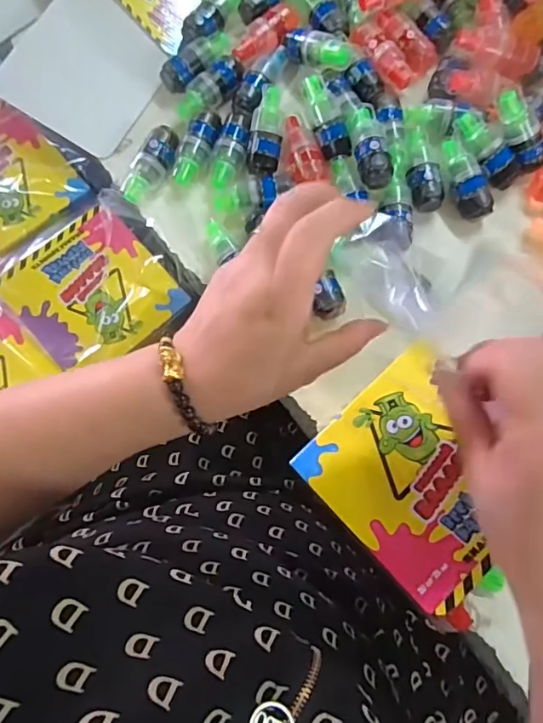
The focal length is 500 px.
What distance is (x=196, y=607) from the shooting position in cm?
23.6

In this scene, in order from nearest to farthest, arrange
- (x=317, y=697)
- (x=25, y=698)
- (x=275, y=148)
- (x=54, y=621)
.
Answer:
(x=25, y=698)
(x=54, y=621)
(x=317, y=697)
(x=275, y=148)

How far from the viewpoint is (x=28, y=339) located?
18.19 inches

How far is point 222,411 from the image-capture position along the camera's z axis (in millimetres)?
281

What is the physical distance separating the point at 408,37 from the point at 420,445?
0.41 meters

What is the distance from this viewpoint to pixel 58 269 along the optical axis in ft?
1.54

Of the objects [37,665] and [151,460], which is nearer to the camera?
[37,665]

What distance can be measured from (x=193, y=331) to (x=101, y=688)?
6.53 inches

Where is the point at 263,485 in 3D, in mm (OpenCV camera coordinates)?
(-7, 112, 455)

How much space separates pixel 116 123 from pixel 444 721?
600 millimetres

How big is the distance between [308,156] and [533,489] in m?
0.35

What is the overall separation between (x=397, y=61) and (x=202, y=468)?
0.43 metres

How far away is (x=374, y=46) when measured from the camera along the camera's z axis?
482mm

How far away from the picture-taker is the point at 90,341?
1.515 feet

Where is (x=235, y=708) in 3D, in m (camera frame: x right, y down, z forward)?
(-0.016, 0.149, 0.218)

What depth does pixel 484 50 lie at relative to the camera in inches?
17.72

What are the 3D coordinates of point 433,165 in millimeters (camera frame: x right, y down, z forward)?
(147, -178, 451)

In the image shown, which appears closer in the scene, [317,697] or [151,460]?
[317,697]

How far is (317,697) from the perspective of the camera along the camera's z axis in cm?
23.3

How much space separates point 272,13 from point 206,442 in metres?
0.43

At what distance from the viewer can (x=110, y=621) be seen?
0.697 ft

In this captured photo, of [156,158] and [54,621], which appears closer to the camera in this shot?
[54,621]

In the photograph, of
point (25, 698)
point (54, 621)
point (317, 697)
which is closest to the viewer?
point (25, 698)
